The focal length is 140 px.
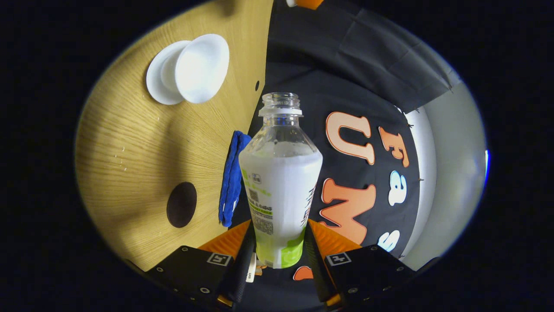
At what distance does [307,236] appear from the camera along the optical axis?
4.23 inches

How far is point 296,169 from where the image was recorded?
0.080 meters

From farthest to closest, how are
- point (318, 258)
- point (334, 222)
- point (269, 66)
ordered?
point (269, 66), point (334, 222), point (318, 258)

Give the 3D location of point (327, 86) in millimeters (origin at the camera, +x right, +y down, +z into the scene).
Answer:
(304, -507, 699)

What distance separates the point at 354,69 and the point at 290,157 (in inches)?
38.88

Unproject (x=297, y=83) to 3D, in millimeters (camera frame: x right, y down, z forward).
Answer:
(105, -471, 650)

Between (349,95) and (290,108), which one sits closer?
(290,108)

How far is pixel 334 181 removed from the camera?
553 millimetres

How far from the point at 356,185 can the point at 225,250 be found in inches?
25.02

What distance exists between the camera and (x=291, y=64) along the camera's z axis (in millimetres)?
658

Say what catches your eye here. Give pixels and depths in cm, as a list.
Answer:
- bottle (281,182): 8.2 cm

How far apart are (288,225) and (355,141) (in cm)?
67.3

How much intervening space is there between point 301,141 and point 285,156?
0.75 inches

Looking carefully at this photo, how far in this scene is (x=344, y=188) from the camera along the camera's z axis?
54.8 cm

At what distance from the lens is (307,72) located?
2.280 feet

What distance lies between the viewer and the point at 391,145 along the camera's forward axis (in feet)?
2.291

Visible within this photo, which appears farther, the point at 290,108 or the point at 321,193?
the point at 321,193

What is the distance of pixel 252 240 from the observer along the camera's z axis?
109 mm
